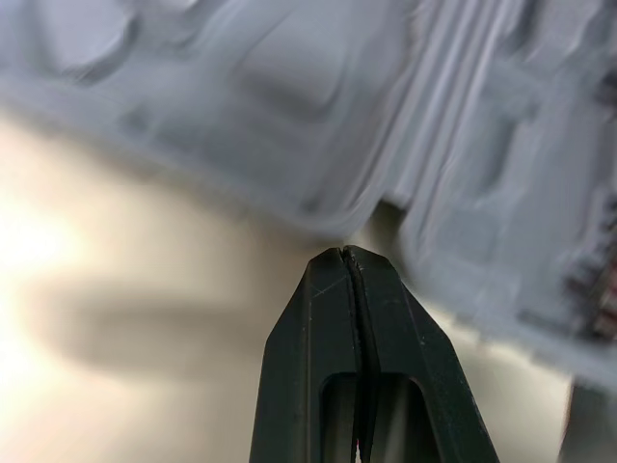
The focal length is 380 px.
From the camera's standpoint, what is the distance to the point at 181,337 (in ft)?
0.303

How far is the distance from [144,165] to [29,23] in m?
0.044

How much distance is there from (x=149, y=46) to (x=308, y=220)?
6.2cm

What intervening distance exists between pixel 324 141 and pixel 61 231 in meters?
0.070

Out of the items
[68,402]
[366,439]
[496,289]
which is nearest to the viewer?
[366,439]

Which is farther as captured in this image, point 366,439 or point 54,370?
point 54,370

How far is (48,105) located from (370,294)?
0.270 ft

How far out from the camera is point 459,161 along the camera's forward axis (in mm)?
112

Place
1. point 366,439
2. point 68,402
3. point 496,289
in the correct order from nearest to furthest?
point 366,439 < point 68,402 < point 496,289

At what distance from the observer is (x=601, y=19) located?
0.465 ft

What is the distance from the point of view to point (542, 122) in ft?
0.415

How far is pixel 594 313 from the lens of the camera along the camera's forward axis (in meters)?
0.110

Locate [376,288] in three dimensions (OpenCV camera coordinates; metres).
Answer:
(0.013, 0.011, 0.073)

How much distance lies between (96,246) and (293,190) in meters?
0.050

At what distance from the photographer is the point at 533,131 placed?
0.125m

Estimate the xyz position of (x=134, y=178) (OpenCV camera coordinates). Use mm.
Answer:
(-44, -13, 97)

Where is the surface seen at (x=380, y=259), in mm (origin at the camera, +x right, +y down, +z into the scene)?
(17, 7, 87)

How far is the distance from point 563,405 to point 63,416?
0.420 feet

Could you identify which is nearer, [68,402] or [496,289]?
[68,402]

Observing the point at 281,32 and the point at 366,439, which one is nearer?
the point at 366,439

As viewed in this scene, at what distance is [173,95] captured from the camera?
99 mm

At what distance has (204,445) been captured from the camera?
0.087 m

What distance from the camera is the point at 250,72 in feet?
0.351
